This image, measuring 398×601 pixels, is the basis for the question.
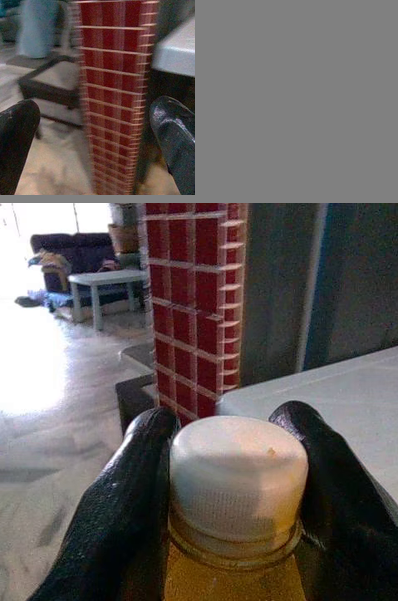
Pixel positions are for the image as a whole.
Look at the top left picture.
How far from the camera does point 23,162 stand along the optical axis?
7.7cm

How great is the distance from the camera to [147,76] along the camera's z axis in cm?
34.7

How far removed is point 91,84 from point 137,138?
17.5cm

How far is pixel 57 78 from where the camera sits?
901 millimetres

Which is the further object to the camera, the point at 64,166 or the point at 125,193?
the point at 64,166

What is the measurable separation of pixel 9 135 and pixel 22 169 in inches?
0.85

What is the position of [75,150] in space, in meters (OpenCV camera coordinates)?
(-0.121, 0.294, 0.995)

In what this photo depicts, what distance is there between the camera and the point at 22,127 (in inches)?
3.01

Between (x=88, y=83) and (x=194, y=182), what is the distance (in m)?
0.352

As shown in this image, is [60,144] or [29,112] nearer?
[29,112]

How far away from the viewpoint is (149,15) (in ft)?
0.919

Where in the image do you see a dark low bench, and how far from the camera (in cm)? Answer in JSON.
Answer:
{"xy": [53, 85], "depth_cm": 85.3}

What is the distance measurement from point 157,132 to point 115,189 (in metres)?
0.644

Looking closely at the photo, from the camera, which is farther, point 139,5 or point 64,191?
point 64,191

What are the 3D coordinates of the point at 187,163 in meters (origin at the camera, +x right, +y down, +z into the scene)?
(0.033, 0.025, 0.070)

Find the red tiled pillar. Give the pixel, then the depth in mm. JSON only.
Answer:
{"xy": [115, 82], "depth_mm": 375}

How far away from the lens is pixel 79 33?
0.346 metres

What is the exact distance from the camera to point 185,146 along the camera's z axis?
0.234 feet

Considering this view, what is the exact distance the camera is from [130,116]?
410 millimetres
